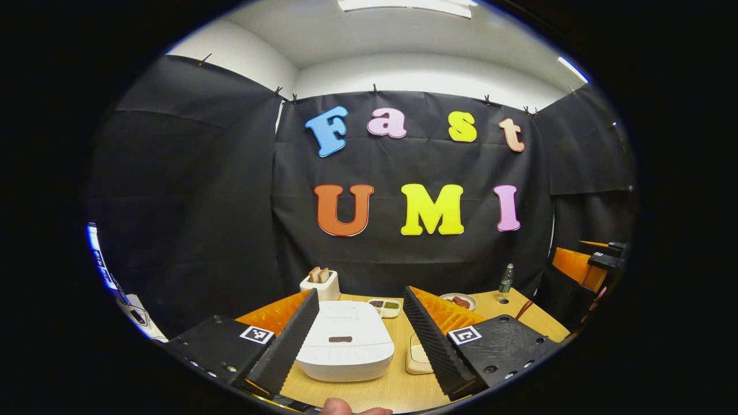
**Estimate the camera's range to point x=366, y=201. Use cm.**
Approximately 92.6 cm

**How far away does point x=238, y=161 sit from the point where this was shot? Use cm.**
Approximately 70.2 cm

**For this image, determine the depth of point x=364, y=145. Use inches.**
Approximately 36.5 in

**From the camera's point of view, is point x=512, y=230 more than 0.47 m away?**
Yep

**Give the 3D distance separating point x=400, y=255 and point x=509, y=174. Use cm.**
Approximately 81.9 cm

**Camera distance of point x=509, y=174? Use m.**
Approximately 0.813 m

